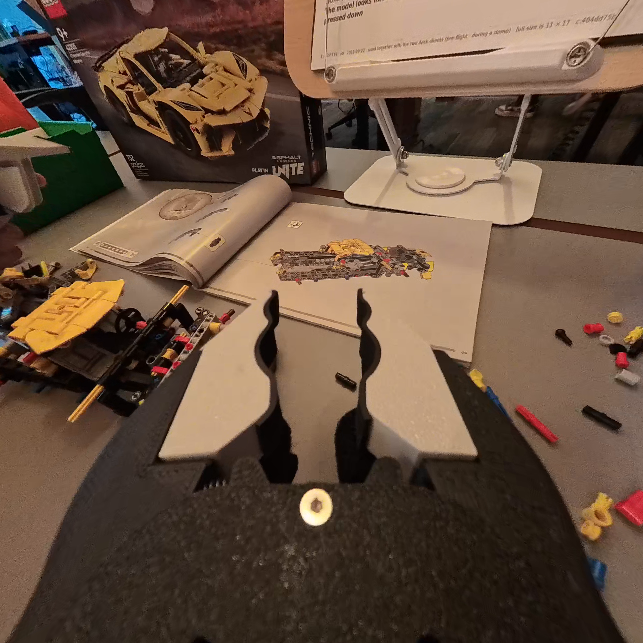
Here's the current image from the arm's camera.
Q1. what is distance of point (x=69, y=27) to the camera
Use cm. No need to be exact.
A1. 38 cm

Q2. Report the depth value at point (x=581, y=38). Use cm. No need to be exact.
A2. 18 cm

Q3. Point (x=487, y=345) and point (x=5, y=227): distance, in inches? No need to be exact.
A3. 18 in

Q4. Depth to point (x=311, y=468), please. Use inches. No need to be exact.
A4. 6 in

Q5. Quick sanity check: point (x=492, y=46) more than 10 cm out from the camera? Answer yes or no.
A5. Yes

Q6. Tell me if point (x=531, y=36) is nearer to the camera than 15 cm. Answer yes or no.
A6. No

